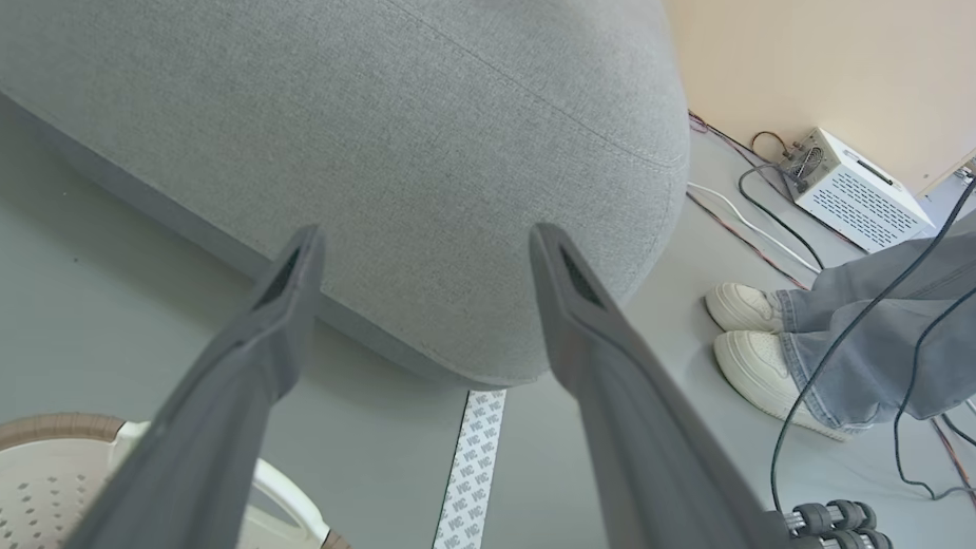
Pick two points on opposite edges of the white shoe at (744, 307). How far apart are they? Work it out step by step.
True size ≈ 10.9 cm
Edges: (704, 305), (777, 309)
Apparent size = sqrt((777 - 704)^2 + (309 - 305)^2) = 73 px
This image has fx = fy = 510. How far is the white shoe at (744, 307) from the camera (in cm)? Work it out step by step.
Distance = focal length * true size / apparent size = 510 * 10.9 / 73 = 76.2 cm
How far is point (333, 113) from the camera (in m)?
0.34
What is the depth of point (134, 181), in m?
0.42
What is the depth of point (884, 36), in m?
1.22
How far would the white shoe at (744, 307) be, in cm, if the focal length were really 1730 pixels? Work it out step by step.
Distance = focal length * true size / apparent size = 1730 * 10.9 / 73 = 258.3 cm
